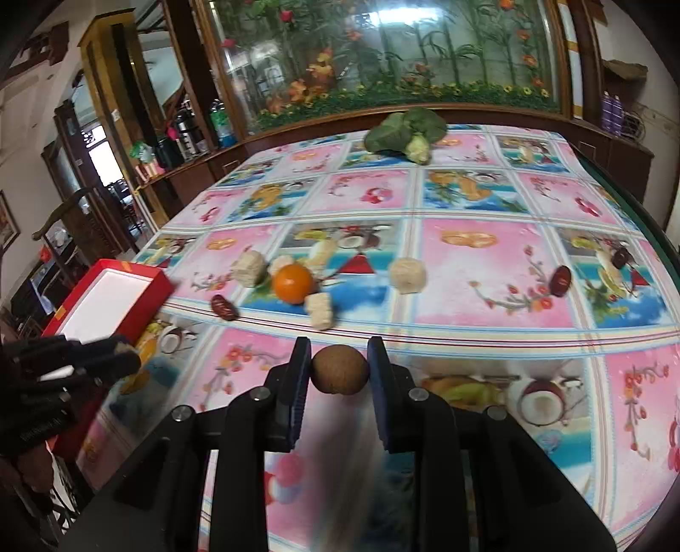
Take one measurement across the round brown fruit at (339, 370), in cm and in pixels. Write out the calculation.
Actual span ≈ 2.1 cm
Edge pixels: (339, 394), (340, 344)
Span in the image = √((340 - 339)² + (394 - 344)²) = 50 px
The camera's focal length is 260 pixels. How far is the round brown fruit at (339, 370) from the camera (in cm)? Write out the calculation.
Distance = focal length · actual span / span in the image = 260 · 2.1 / 50 = 10.9 cm
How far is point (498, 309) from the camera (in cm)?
15.2
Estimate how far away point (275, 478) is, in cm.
10.6
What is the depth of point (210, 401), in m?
0.150
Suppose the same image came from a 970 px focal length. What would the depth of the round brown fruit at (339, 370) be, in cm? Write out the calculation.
Distance = focal length · actual span / span in the image = 970 · 2.1 / 50 = 40.7 cm
